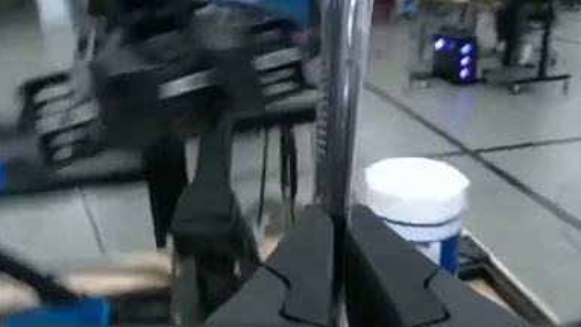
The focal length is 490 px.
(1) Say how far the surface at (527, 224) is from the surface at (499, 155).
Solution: I'd say 88 cm.
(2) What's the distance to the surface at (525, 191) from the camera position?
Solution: Its depth is about 271 cm.
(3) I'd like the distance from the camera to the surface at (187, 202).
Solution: About 59 cm.
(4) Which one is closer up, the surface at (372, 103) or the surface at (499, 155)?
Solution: It looks like the surface at (499, 155) is nearer.
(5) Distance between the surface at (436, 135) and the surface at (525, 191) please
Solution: approx 96 cm
